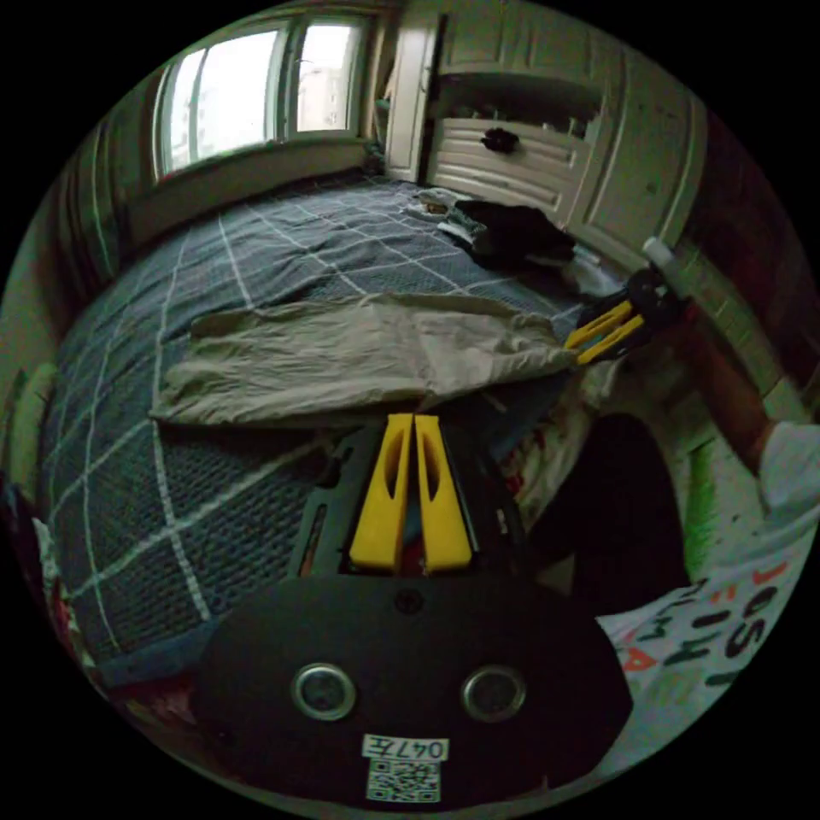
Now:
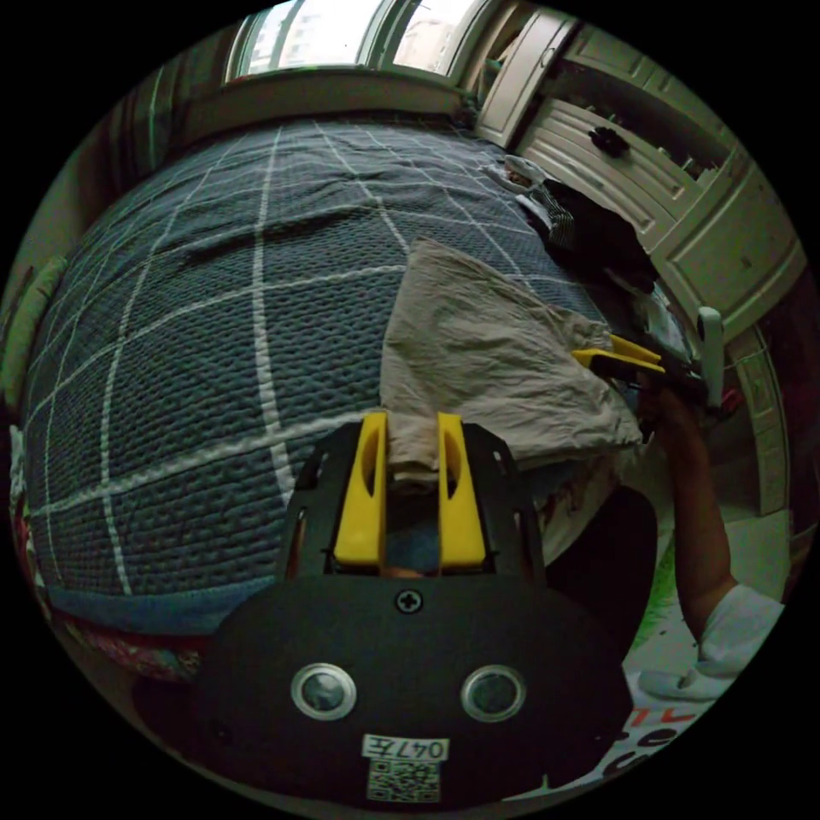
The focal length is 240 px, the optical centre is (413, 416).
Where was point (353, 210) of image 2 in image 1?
[318, 279]
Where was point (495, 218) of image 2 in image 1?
[426, 251]
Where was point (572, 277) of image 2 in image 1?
[502, 274]
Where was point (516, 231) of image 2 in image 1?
[445, 255]
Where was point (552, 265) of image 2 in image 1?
[482, 271]
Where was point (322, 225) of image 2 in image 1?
[299, 296]
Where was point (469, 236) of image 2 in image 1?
[411, 273]
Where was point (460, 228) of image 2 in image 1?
[403, 269]
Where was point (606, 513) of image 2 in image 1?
[595, 437]
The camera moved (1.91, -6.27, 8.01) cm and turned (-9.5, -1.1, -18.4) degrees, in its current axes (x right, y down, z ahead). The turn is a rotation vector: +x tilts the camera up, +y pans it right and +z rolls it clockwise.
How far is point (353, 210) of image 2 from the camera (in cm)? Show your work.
In image 1: (318, 279)
Lens distortion: too large to triangulate
Depth by eye ≈ 31.5 cm
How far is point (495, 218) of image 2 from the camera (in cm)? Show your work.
In image 1: (426, 251)
Lens distortion: too large to triangulate
Depth by eye ≈ 44.9 cm
